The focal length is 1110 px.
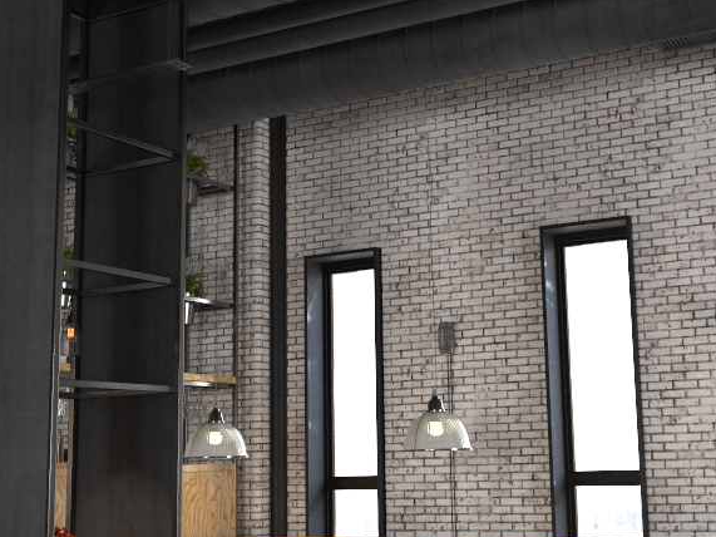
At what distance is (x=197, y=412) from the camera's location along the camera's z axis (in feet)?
33.2

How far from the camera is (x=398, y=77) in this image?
8.62m

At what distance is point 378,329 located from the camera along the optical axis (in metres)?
10.1

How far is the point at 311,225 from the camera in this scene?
10.8 meters

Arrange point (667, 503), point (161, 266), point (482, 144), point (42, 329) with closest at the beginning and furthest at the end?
point (42, 329) < point (161, 266) < point (667, 503) < point (482, 144)

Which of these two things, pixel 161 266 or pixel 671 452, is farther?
pixel 671 452

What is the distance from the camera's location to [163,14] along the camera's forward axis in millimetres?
7065

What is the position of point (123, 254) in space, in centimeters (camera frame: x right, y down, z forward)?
(-143, -9, 696)

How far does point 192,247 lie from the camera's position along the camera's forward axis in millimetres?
11115

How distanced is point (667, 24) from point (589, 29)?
21.6 inches

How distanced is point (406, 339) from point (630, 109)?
2.83 metres

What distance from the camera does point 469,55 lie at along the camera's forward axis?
8.26 meters

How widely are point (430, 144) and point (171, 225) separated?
3.93m

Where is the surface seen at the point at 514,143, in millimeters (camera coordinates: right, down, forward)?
(1382, -1101, 9724)

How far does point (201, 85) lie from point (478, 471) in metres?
4.01

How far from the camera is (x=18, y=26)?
6236mm

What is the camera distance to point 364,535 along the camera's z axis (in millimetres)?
10335

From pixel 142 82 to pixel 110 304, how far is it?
139 centimetres

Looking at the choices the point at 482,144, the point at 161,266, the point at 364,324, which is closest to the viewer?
the point at 161,266

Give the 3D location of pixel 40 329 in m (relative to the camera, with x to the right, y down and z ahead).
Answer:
(-1.61, 0.31, 5.83)

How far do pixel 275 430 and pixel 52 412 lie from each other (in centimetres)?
497
